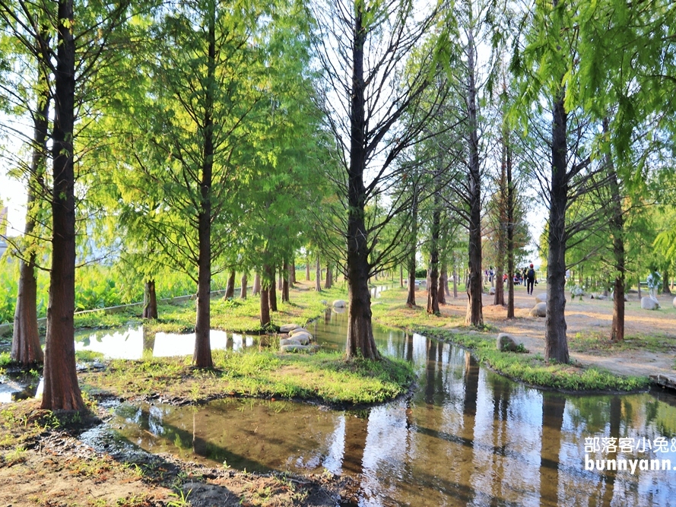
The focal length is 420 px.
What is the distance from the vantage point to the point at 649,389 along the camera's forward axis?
28.3 ft

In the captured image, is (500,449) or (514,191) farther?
(514,191)

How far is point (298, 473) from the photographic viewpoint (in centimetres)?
479

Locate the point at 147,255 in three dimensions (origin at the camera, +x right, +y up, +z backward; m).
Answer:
(-4.05, -0.03, -9.02)

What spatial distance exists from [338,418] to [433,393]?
8.34 feet

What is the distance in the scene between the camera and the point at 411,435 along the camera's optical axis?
609 centimetres

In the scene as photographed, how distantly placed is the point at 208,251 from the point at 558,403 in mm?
7562

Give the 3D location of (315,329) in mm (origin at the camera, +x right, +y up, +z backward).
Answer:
(-875, -2946, -16251)

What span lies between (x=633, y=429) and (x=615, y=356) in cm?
550

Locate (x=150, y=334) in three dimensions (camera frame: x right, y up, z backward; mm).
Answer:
(-6094, -2642, -13775)

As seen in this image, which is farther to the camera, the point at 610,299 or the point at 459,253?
the point at 610,299

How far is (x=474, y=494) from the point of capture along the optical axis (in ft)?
14.6

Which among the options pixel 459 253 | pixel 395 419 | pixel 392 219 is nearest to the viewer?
pixel 395 419

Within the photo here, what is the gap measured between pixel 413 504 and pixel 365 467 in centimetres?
94

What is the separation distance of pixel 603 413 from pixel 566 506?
3.78 meters

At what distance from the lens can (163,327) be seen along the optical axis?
581 inches

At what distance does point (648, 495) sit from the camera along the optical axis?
4.53 meters

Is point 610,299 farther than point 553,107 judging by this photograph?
Yes

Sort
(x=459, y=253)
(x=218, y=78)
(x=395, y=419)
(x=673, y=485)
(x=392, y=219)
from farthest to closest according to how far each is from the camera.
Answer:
(x=459, y=253) → (x=392, y=219) → (x=218, y=78) → (x=395, y=419) → (x=673, y=485)

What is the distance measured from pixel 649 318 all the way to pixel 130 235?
66.9 ft

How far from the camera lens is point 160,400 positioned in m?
7.15

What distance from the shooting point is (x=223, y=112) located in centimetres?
783

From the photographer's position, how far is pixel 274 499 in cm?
407
